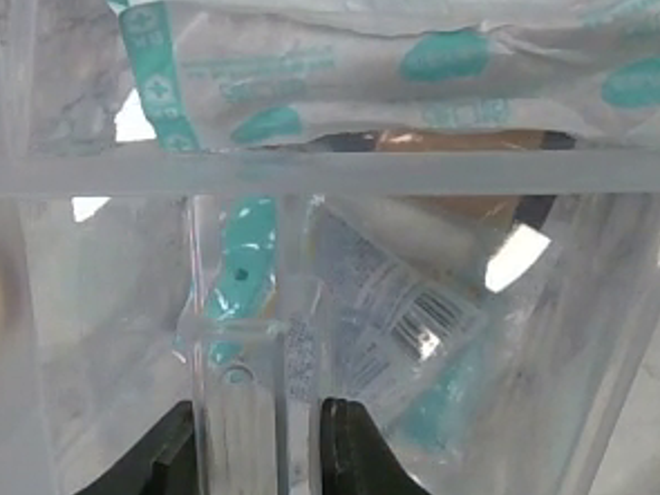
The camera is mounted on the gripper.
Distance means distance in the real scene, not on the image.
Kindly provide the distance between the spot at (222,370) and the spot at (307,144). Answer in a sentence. The distance is about 34 mm.
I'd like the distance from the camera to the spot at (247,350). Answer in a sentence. The depth is 122 mm.
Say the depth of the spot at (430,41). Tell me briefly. Close to 117 mm.
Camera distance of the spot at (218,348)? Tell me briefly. Around 122 mm.
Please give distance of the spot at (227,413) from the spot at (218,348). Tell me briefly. roughly 10 mm
